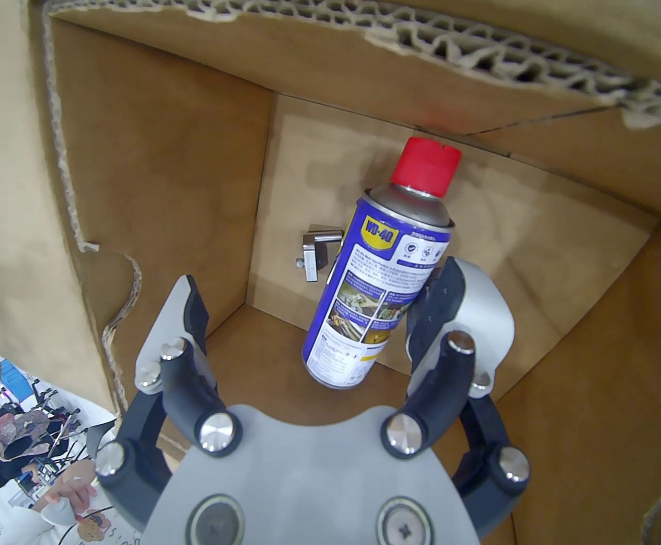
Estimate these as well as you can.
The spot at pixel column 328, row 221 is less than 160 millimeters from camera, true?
No
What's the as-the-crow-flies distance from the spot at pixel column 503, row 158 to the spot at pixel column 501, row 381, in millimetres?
Roughly 198 millimeters
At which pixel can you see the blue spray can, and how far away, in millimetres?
column 380, row 290, 154 millimeters
